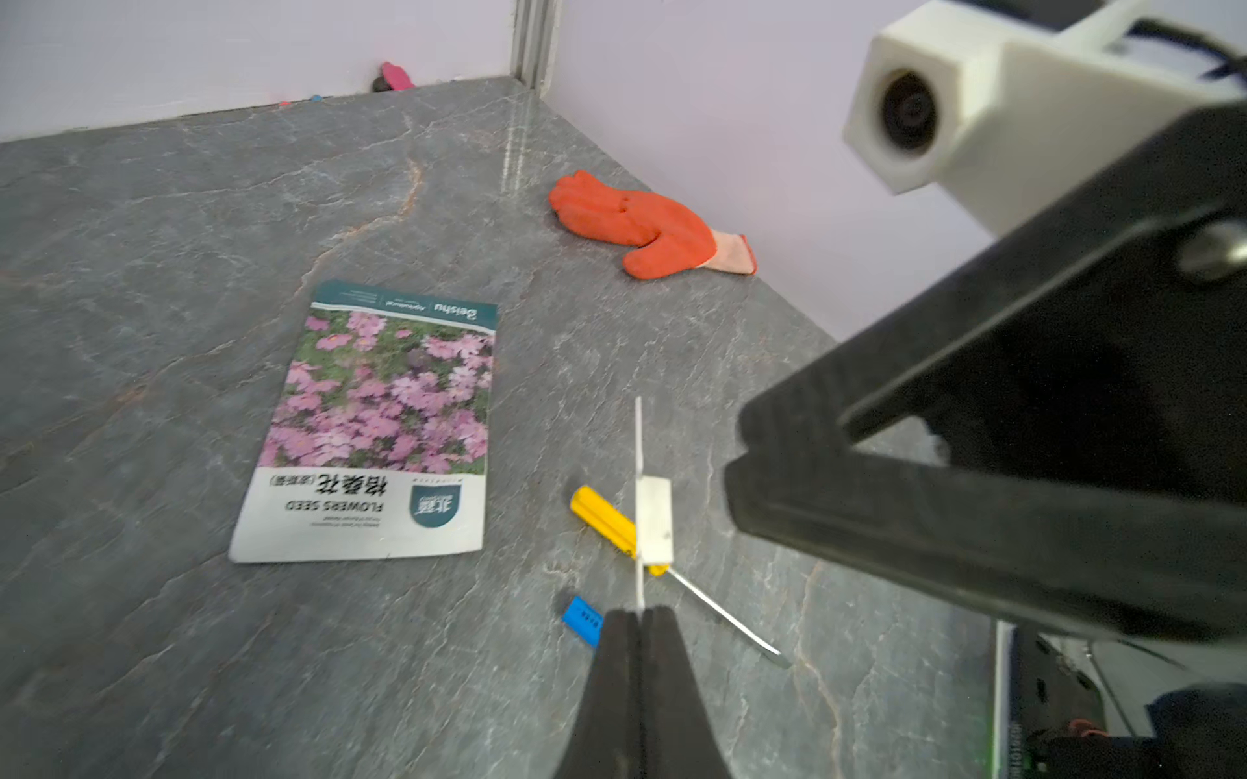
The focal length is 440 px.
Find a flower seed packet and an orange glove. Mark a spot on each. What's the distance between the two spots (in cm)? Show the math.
Flower seed packet: pixel (370, 472), depth ≈ 23.7 cm
Orange glove: pixel (612, 215), depth ≈ 42.5 cm
Offset across the image ≈ 23.4 cm
Depth offset = 42.5 - 23.7 = 18.8 cm
Total distance = √(offset across the image² + depth offset²) = √(23.4² + 18.8²) = 30.0 cm
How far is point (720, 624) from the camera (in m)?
0.264
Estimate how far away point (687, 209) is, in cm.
48.5
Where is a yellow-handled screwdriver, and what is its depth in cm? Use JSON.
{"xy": [591, 507], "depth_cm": 25.9}
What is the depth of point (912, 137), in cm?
10.2
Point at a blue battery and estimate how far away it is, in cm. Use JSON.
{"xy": [582, 618], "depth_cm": 22.7}
